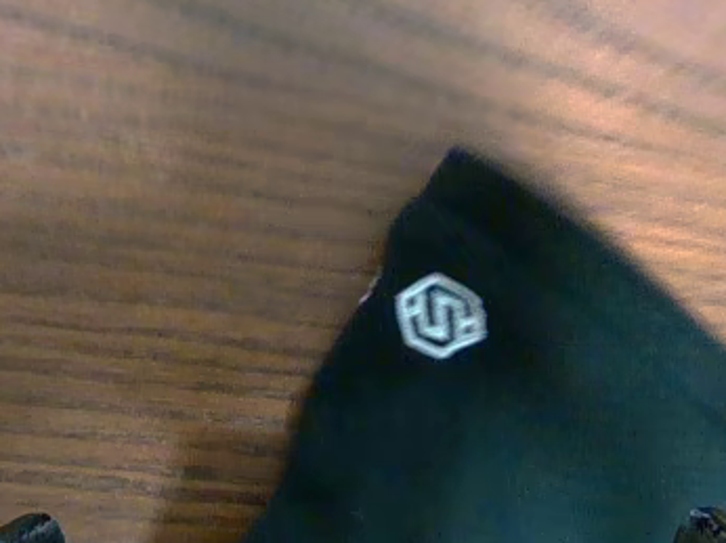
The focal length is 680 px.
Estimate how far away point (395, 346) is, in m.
0.15
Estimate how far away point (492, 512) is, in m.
0.15
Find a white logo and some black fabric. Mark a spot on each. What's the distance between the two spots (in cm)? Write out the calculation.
White logo: at (439, 307), depth ≈ 15.4 cm
Black fabric: at (504, 466), depth ≈ 15.4 cm
Gap across the image ≈ 3.9 cm
Depth gap = 15.4 - 15.4 = 0.0 cm
Distance = sqrt(gap across the image^2 + depth gap^2) = sqrt(3.9^2 + 0.0^2) = 3.9 cm
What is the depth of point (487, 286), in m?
0.16
